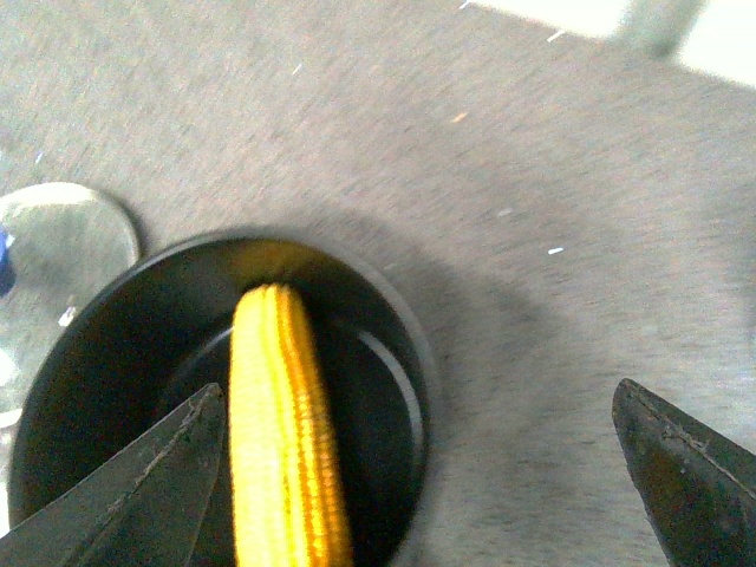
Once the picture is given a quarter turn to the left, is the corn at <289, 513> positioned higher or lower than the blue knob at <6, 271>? higher
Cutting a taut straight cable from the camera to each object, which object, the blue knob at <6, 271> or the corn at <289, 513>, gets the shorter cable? the corn
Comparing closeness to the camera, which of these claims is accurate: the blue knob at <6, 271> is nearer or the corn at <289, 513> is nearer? the corn is nearer
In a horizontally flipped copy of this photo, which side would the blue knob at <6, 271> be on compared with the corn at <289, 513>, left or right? right
